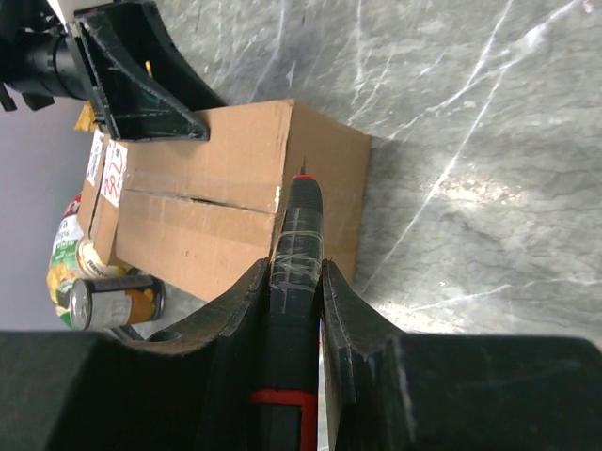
<question>closer to camera: the spot at pixel (217,225) or the spot at pixel (551,156)?</question>
<answer>spot at pixel (551,156)</answer>
<question>Is the spot at pixel (235,51) nearer to the point the photo was taken from than the spot at pixel (134,64)? True or false?</question>
<answer>False.</answer>
<question>How far back from the lens is the spot at pixel (233,113) (inches)? Leave out the unit.</question>
<answer>11.7</answer>
<question>Estimate how far from the lens the spot at pixel (328,193) is. I need it in inches. Leave out the unit.</question>
<answer>11.4</answer>
<question>Camera-to-spot at pixel (443,327) range (inches)? Leave out the unit.</question>
<answer>11.0</answer>
